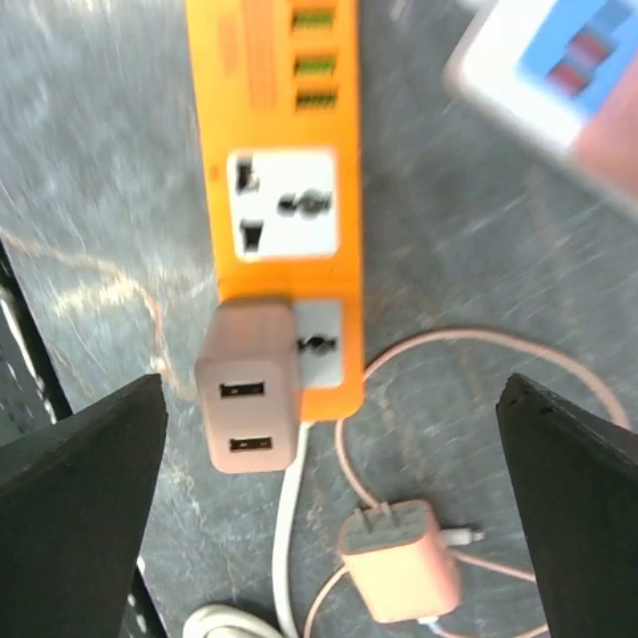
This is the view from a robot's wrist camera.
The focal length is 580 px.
[request] Estimate the left/right move needed to align the gripper with the orange power strip near (277, 174).
[reply] left 0.7 in
[request] How far forward until the jaws are level with the taupe plug near (247, 388)?
[reply] 0.2 in
[request] does the tool need to go right to center on the taupe plug near (247, 388)
Return a boolean.
[reply] false
[request] How much more forward travel do the fingers need to be level with the orange power strip near (277, 174)?
[reply] 2.7 in
